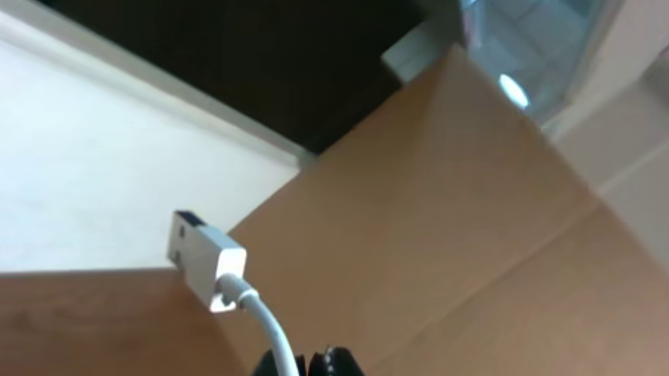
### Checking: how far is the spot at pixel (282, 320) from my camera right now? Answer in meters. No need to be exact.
1.01 m.

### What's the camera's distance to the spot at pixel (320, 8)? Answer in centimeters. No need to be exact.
78 cm.

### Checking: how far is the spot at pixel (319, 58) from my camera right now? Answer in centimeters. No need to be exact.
88 cm.

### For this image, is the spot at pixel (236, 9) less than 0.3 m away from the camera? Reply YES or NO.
NO.

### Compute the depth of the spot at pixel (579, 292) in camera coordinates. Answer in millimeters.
869 mm.

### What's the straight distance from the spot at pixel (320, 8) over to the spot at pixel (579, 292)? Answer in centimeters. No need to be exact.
67 cm.

